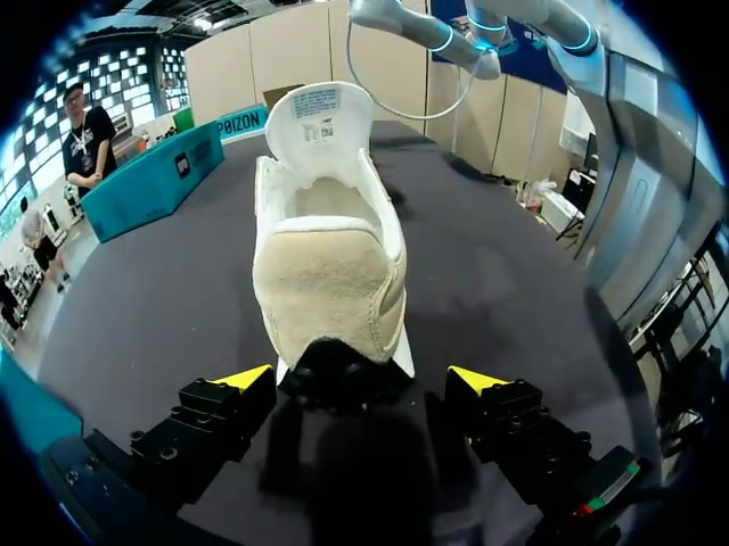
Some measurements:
far object the tongue @ <320, 114> vs the point at <490, 382>: the tongue @ <320, 114>
far object the point at <407, 282> vs the point at <357, 94>: the point at <407, 282>
far object the point at <239, 315> vs the point at <538, 132>: the point at <538, 132>
